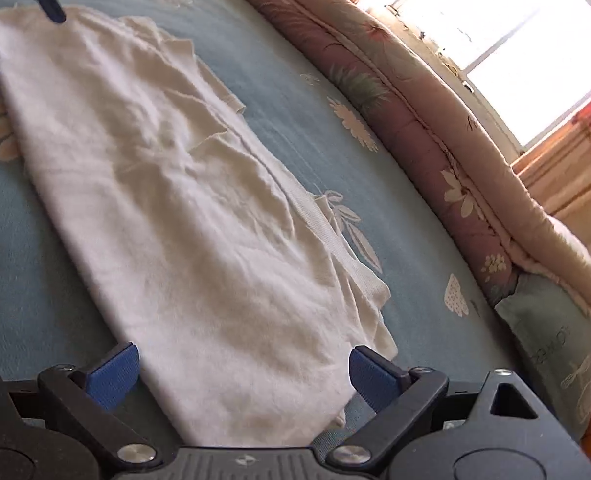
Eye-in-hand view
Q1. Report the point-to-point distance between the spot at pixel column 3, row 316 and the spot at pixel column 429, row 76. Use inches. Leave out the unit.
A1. 36.3

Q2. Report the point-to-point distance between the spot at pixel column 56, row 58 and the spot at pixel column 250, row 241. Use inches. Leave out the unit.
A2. 8.9

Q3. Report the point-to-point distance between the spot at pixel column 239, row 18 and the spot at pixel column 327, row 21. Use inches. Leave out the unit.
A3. 11.0

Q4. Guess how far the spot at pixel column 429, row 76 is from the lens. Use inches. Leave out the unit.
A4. 31.0

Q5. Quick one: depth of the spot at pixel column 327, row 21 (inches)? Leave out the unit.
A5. 33.7

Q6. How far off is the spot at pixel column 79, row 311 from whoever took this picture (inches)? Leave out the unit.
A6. 6.0

